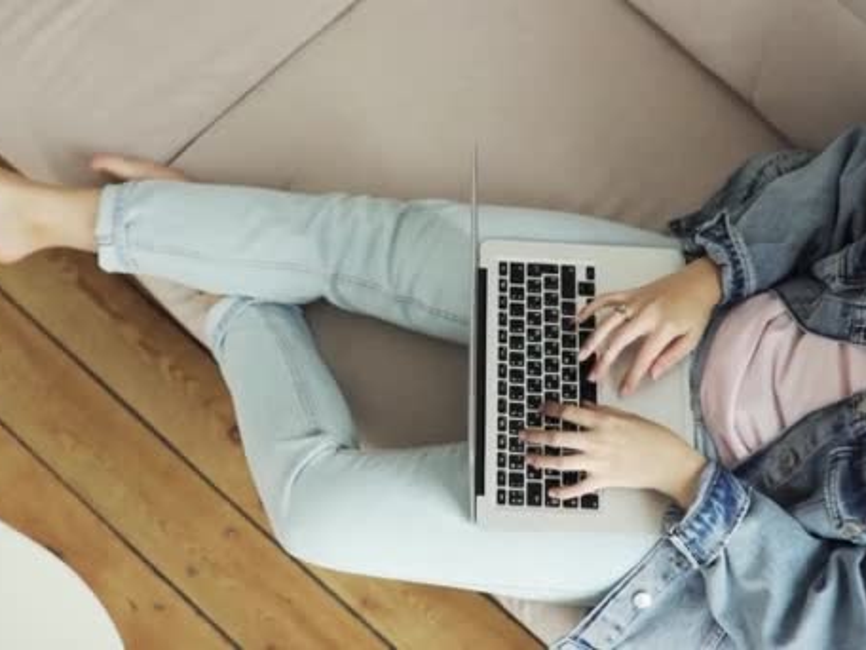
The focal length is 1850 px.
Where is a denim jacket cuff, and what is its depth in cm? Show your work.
Location: (711, 516)
Endpoints: (690, 559), (732, 474)
Span in pixels = √((732 - 690)² + (559 - 474)²) = 95 px
True span ≈ 9.7 cm
Depth = focal length · true span / span in pixels = 1850 · 9.7 / 95 = 188.9 cm
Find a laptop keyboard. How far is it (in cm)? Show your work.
Location: (540, 375)
Endpoints: (532, 506), (544, 263)
Span in pixels = √((544 - 532)² + (506 - 263)²) = 243 px
True span ≈ 26.0 cm
Depth = focal length · true span / span in pixels = 1850 · 26.0 / 243 = 197.9 cm
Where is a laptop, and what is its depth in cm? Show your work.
Location: (553, 373)
Endpoints: (477, 152), (564, 529)
Span in pixels = √((564 - 477)² + (529 - 152)²) = 387 px
True span ≈ 41.1 cm
Depth = focal length · true span / span in pixels = 1850 · 41.1 / 387 = 196.5 cm
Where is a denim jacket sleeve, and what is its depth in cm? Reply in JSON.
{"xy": [802, 206], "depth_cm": 199.0}
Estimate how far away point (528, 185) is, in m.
2.186
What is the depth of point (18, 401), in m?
2.457
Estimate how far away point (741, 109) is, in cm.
221.7
